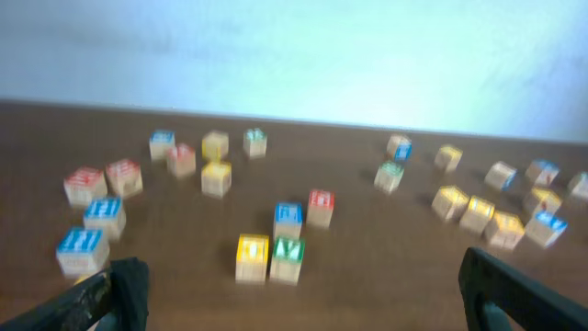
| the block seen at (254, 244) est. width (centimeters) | 3.0 |
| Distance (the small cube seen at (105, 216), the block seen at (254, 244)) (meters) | 0.156 |
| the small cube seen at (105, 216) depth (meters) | 0.305 |
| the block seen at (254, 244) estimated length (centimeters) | 4.6 |
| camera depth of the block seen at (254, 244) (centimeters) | 30.1 |
